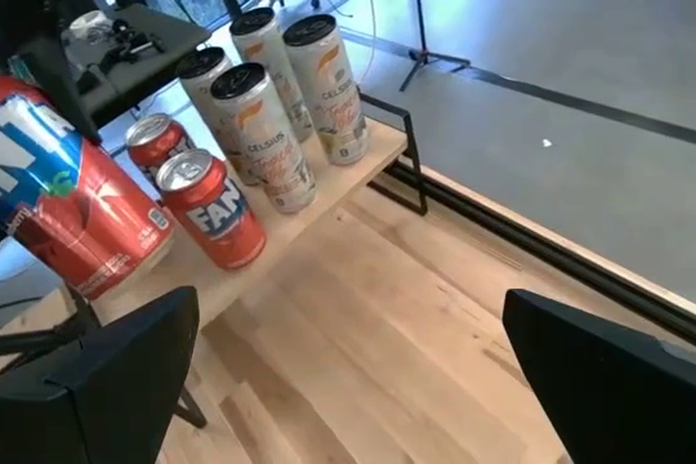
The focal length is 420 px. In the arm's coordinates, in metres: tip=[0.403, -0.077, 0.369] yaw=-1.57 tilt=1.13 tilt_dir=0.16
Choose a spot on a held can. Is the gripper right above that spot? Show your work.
Held can: at (44, 181)
Going straight down, the gripper lands: below the image
Offset right in the image: about -0.154 m
Offset up in the image: about 0.097 m
Image right, in the arm's axes = (cos(yaw), sin(yaw)) = (cos(-1.57), sin(-1.57)) = (0.001, -1.000)
Image up, in the arm's axes = (-sin(yaw), cos(yaw)) = (1.000, 0.001)
Move = offset right * image right + offset up * image up = -0.154 * (0.001, -1.000) + 0.097 * (1.000, 0.001) = (0.097, 0.154) m
Target = tip + move = (0.403, -0.077) + (0.097, 0.154) = (0.500, 0.077) m
Distance to move = sqrt(0.097^2 + 0.154^2) = 0.182 m
Lined up (within 0.02 m)? 0.182 >= 0.02, so no
